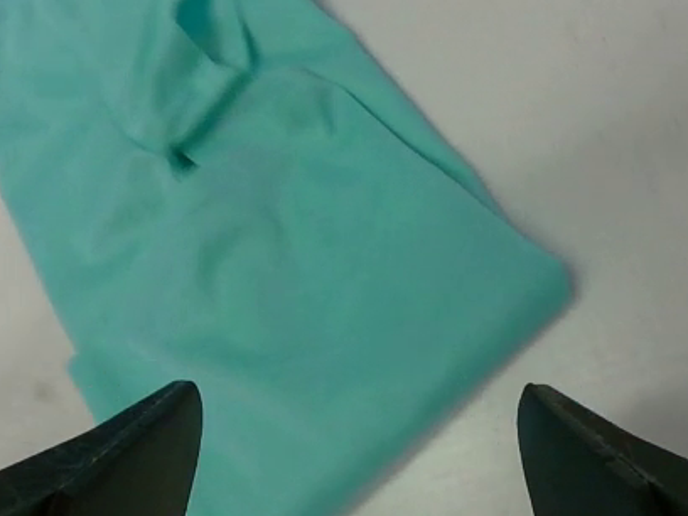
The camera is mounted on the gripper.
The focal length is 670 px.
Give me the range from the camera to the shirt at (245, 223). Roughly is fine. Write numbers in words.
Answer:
twelve inches
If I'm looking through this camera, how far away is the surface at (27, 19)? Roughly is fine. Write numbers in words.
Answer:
seventeen inches
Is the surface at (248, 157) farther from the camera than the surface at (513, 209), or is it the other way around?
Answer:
the surface at (248, 157)
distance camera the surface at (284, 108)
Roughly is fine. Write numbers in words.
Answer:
twelve inches
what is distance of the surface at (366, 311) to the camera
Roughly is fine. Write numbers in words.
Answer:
eleven inches
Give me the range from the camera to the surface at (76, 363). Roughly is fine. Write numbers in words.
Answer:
fourteen inches
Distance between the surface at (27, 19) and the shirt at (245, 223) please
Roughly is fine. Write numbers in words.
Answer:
nine inches
